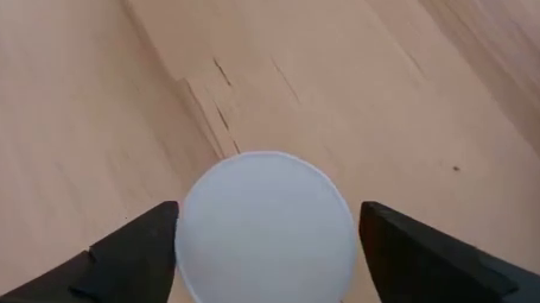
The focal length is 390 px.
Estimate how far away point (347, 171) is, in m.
0.16
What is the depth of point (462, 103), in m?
0.16
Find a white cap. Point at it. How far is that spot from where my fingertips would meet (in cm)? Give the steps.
Where the fingertips would meet: pixel (274, 215), depth ≈ 10.9 cm
White cap: pixel (266, 240), depth ≈ 9.3 cm
Ahead = object depth - fingertip depth = 9.3 - 10.9 = -1.6 cm
Right of the fingertips ≈ -0.3 cm
Down from the fingertips ≈ 0.3 cm
Distance = sqrt(ahead^2 + right^2 + down^2) = sqrt((-1.6)^2 + (-0.3)^2 + 0.3^2) = 1.7 cm
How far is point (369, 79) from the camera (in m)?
0.17
